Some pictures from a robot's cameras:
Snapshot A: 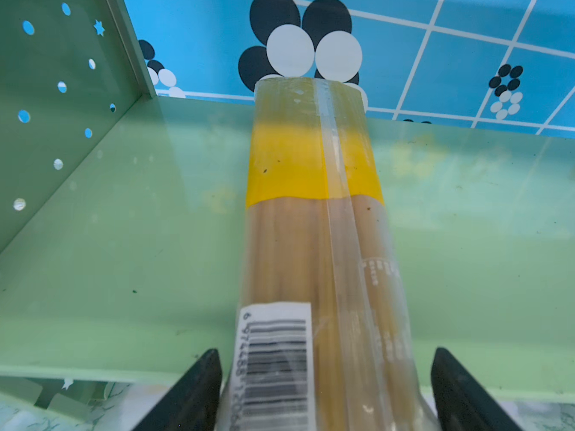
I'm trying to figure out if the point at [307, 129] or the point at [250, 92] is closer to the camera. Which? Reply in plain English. Should be the point at [307, 129].
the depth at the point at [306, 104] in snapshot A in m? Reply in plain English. 0.19m or so.
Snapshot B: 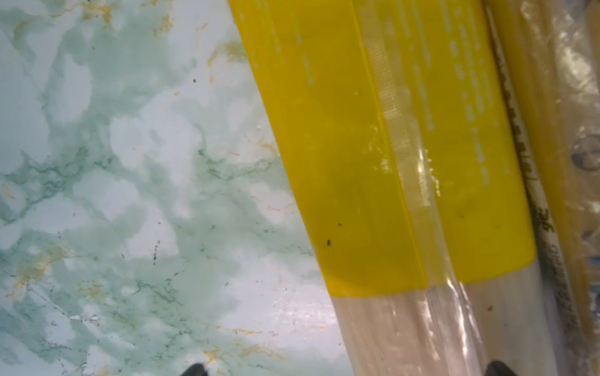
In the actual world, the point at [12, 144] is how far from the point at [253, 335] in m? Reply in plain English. approx 0.18m
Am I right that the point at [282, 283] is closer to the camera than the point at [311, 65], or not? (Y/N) N
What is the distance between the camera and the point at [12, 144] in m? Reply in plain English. Roughly 0.22m.
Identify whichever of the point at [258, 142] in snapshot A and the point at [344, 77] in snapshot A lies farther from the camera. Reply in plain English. The point at [344, 77] in snapshot A, by depth.
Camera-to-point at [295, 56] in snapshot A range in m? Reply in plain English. That's 0.33m.
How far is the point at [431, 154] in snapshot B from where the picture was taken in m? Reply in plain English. About 0.09m from the camera.
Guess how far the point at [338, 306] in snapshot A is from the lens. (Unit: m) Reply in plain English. 0.10m.
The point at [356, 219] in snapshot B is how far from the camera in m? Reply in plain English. Roughly 0.11m.
